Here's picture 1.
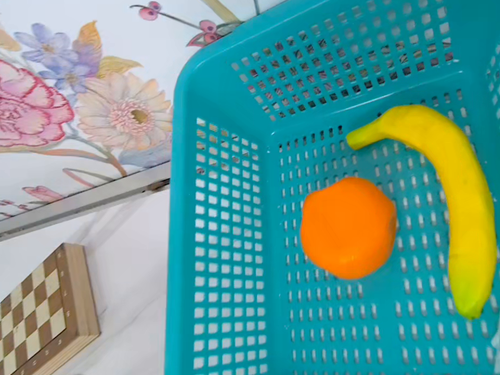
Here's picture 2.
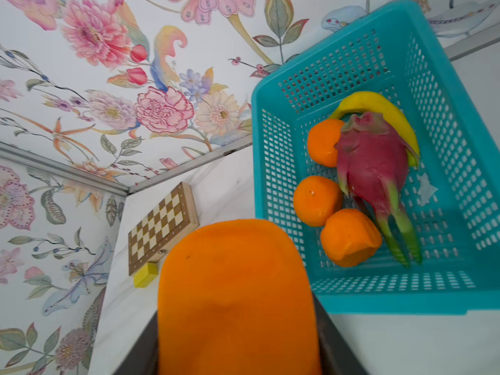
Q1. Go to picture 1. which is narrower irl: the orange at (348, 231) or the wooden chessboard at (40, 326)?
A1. orange

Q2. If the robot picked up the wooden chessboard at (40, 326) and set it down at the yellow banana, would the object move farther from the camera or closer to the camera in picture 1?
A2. closer

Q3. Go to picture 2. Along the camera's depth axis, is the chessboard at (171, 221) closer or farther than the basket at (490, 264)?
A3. farther

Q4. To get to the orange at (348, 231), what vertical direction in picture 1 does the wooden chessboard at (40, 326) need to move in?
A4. up

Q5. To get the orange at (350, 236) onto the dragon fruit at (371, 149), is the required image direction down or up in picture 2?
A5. up

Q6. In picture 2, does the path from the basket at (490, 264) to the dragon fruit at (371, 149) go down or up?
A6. up

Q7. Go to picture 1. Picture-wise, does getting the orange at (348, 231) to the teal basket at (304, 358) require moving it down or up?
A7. down

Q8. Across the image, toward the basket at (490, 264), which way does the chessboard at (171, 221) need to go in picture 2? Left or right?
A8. right

